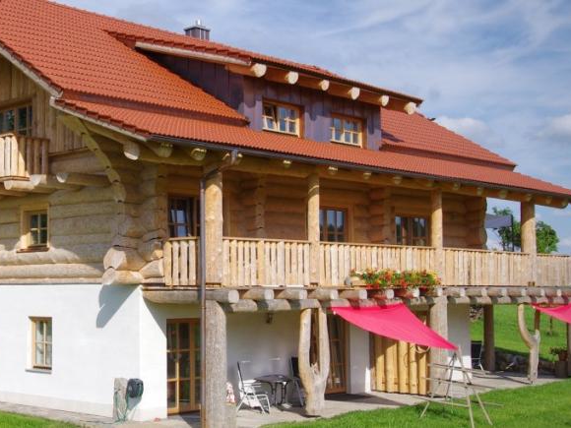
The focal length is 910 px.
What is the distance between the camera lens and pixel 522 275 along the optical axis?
22.7m

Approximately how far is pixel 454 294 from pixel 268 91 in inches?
235

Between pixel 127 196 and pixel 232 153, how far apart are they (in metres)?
2.33

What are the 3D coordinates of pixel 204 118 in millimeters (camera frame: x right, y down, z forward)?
(-1589, -1870, 17726)

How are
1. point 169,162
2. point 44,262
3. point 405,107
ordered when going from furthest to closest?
point 405,107, point 44,262, point 169,162

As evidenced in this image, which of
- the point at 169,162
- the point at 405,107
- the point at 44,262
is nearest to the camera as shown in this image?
the point at 169,162

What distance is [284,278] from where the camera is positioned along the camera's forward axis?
16.1 m

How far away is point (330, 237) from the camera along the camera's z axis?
20447mm

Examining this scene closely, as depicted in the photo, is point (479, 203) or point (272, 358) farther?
point (479, 203)

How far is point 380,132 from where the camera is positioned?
2214 cm

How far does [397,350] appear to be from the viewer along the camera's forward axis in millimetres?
20847

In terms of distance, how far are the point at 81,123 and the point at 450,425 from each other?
26.7ft

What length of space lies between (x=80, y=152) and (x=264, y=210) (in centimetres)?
396

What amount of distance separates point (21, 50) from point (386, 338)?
1030cm

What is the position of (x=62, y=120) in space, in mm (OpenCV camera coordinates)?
(-3888, -1636, 15610)

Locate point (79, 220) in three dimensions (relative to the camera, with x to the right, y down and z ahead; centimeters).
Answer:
(-394, 13, 1714)

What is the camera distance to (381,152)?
71.0 feet

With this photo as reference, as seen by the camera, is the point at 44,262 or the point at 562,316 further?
the point at 562,316

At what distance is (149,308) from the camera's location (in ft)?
52.5

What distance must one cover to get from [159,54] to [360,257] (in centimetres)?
658

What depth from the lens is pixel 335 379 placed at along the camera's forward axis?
2024 centimetres

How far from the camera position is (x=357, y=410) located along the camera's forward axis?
17.4 metres

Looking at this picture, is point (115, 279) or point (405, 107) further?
point (405, 107)
